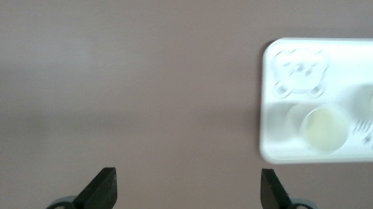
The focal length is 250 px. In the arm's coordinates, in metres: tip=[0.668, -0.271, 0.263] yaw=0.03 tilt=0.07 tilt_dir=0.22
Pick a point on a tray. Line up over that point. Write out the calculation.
Tray: pixel (354, 55)
Going straight down, the gripper lands at: (187, 113)
Gap right in the picture: about 0.302 m
Gap up in the picture: about 0.097 m
Picture right, in the arm's axes = (cos(yaw), sin(yaw)) = (cos(0.03), sin(0.03)) = (1.000, 0.030)
Picture up, in the arm's axes = (-sin(yaw), cos(yaw)) = (-0.030, 1.000)
Move = gap right * picture right + gap up * picture up = 0.302 * (1.000, 0.030) + 0.097 * (-0.030, 1.000) = (0.299, 0.106) m
Goal = tip + move = (0.668, -0.271) + (0.299, 0.106) = (0.967, -0.165) m
Distance to move = sqrt(0.299^2 + 0.106^2) = 0.317 m
Lined up to begin with (within 0.02 m)? 0.317 >= 0.02, so no
